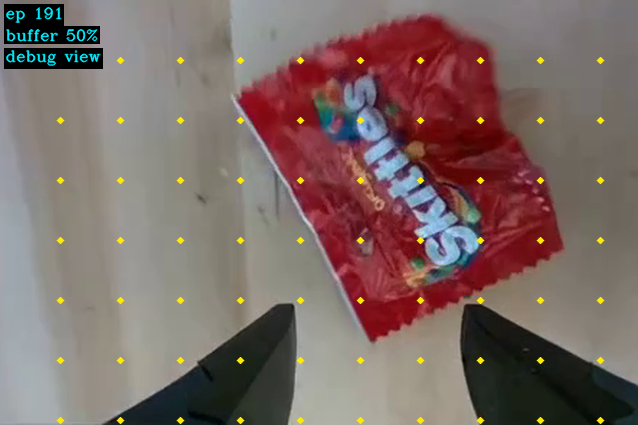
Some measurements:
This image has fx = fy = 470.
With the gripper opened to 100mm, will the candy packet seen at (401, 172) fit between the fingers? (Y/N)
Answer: Y
